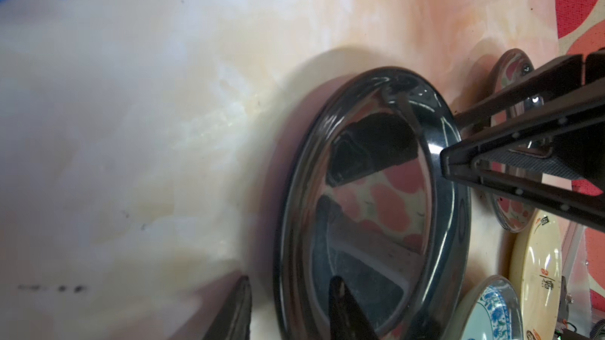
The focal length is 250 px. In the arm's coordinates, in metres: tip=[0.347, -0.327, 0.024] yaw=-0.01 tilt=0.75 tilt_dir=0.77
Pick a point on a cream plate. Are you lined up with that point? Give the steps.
Cream plate: at (540, 266)
Spot straight below the gripper: (286, 287)
Gap right in the image ~ 0.374 m
Gap up in the image ~ -0.083 m, ignoring height (the point only appears above the landing spot because of the viewpoint)
Image right, in the arm's axes = (cos(yaw), sin(yaw)) = (cos(-0.01), sin(-0.01)) = (1.000, -0.010)
Image up, in the arm's axes = (-sin(yaw), cos(yaw)) = (0.010, 1.000)
Move = gap right * image right + gap up * image up = 0.374 * (1.000, -0.010) + (-0.083) * (0.010, 1.000) = (0.373, -0.087) m
New position = tip + move = (0.347, -0.327) + (0.373, -0.087) = (0.720, -0.414) m
Length of the move = sqrt(0.373**2 + (-0.087)**2) = 0.383 m
Lined up (within 0.02 m)? 0.383 >= 0.02, so no
